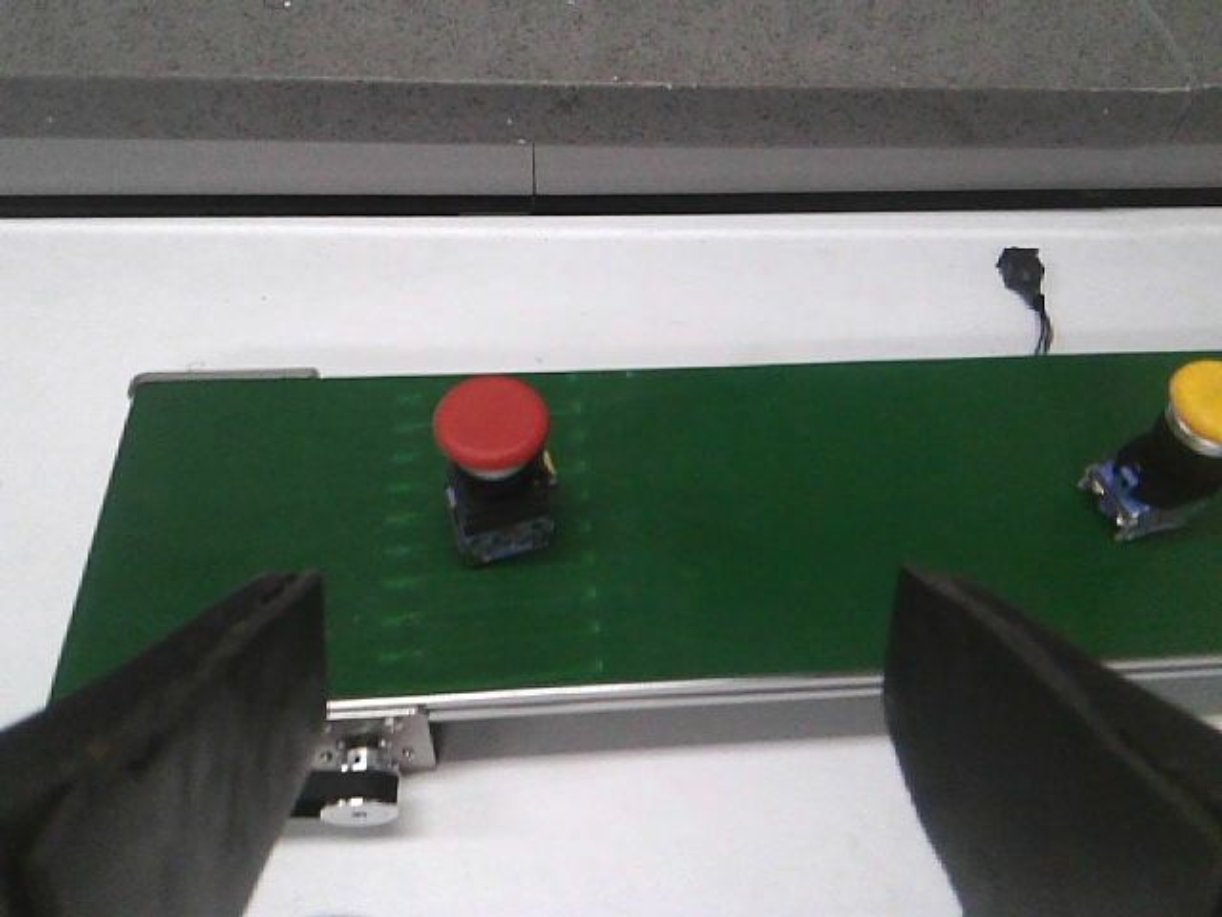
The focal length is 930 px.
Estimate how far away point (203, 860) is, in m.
0.082
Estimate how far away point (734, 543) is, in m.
0.368
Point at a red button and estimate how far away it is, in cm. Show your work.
Position in the image: (489, 425)
Edges: (434, 424), (548, 424)
Size in the image = 548 - 434 = 114 px
True size ≈ 3.8 cm
Distance = focal length · true size / size in the image = 930 · 3.8 / 114 = 31.0 cm
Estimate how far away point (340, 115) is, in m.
0.512
